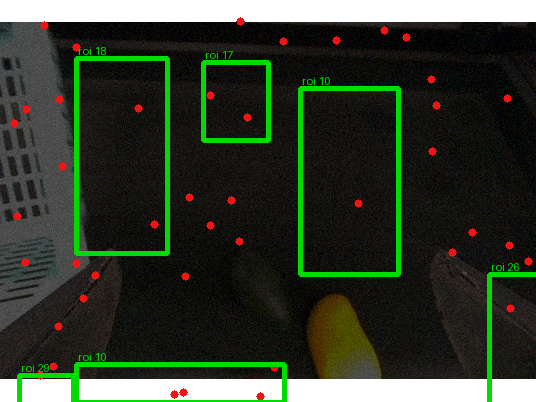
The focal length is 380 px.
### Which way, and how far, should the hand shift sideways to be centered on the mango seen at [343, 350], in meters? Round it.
Right 0.10 m

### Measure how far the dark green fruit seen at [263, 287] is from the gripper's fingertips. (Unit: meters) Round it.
Roughly 0.34 m

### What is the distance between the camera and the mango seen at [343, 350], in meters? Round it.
Roughly 0.38 m

